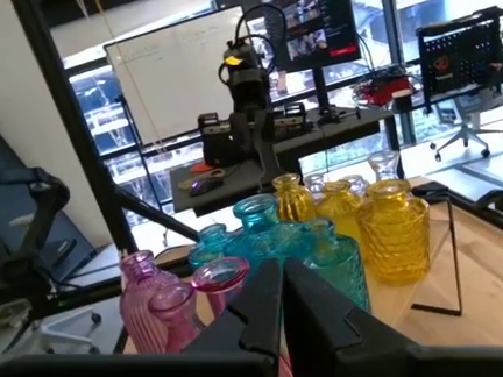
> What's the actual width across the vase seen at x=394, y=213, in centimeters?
Best guess: 6.5 centimeters.
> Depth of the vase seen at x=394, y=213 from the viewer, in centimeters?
Estimated at 38.2 centimeters.
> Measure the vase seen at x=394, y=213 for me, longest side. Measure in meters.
Around 0.109 meters, longest side.
